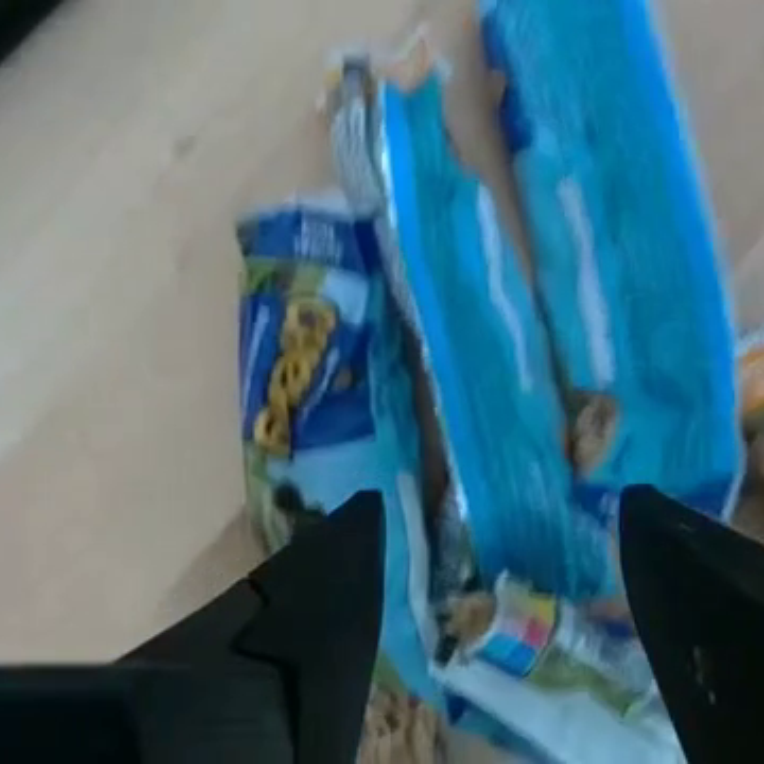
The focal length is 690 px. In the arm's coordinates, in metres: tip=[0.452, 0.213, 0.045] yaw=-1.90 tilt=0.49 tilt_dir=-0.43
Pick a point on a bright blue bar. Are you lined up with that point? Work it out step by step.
Bright blue bar: pixel (461, 455)
Going straight down, the gripper lands at: (482, 506)
Offset right in the image ~ -0.004 m
Offset up in the image ~ 0.009 m
Image right, in the arm's axes = (cos(yaw), sin(yaw)) = (cos(-1.90), sin(-1.90)) = (-0.323, -0.946)
Image up, in the arm's axes = (-sin(yaw), cos(yaw)) = (0.946, -0.323)
Move = offset right * image right + offset up * image up = -0.004 * (-0.323, -0.946) + 0.009 * (0.946, -0.323) = (0.010, 0.001) m
New position = tip + move = (0.452, 0.213) + (0.010, 0.001) = (0.462, 0.214) m
Distance to move = sqrt(0.010**2 + 0.001**2) = 0.010 m
Lined up (within 0.02 m)? 0.010 < 0.02, so yes
